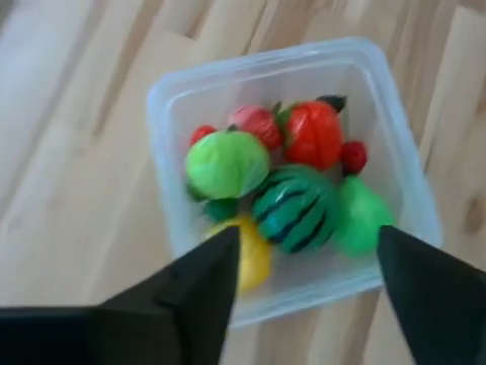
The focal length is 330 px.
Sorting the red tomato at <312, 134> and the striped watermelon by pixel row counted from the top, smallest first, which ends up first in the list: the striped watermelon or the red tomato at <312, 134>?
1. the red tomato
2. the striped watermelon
1. the red tomato

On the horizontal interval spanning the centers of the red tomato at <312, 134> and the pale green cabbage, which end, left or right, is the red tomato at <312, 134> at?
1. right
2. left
1. right

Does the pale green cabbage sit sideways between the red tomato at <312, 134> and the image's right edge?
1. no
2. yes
1. no

